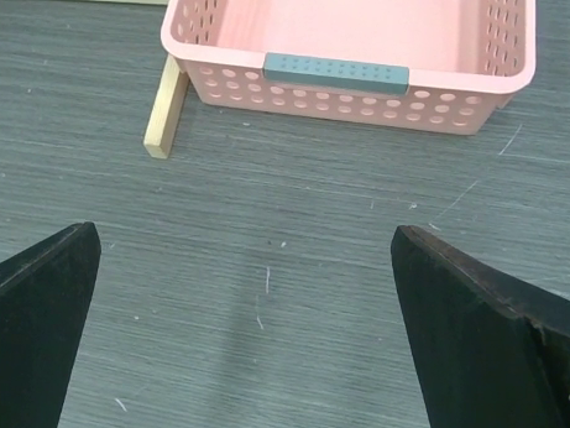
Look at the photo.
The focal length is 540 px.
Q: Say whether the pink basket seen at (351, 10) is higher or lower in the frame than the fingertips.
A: In the frame, the pink basket seen at (351, 10) appears higher than the fingertips.
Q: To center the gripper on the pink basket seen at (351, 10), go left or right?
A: Right, I think.
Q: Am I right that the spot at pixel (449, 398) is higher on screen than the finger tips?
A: No.
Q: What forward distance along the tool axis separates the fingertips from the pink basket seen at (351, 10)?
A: About 11 in along the axis.
